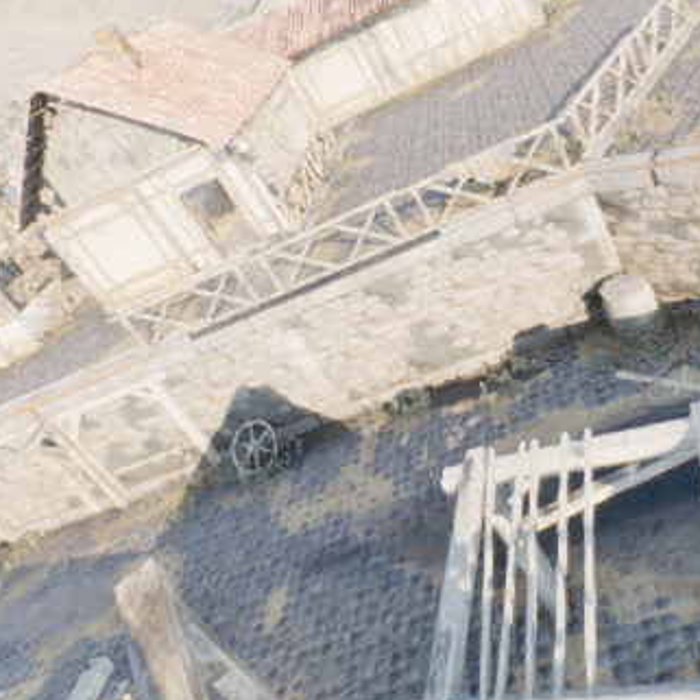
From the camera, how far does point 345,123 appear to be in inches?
982

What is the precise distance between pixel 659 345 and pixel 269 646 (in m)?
8.66

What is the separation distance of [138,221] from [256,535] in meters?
8.39

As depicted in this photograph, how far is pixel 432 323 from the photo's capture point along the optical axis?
585 inches

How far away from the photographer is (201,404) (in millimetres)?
16929

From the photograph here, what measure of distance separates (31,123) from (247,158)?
478 centimetres

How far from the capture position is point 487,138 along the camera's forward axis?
1649 cm

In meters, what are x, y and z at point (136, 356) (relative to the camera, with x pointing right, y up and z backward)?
(-4.60, 0.00, -16.41)

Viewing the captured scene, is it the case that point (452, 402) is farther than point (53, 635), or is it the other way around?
point (53, 635)

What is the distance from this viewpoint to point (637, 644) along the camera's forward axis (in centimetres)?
927

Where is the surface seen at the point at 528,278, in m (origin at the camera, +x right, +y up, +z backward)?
(3.69, 1.51, -13.91)

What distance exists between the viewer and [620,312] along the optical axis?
12.8 m

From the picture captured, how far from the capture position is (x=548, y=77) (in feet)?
58.5

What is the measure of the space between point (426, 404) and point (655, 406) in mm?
5035

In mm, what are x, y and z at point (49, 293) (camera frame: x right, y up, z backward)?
(-8719, 1876, -22008)

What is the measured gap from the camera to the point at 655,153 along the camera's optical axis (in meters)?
11.4

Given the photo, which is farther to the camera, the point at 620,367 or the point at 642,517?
the point at 620,367

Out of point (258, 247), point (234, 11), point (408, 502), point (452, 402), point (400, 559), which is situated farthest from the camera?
point (234, 11)

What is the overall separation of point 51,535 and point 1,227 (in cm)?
877

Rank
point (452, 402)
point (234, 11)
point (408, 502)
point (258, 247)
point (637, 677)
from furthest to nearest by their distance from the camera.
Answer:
point (234, 11), point (258, 247), point (452, 402), point (408, 502), point (637, 677)

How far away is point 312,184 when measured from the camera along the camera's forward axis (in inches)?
759

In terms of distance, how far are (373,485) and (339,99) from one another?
15.8 m

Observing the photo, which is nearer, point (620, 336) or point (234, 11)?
point (620, 336)
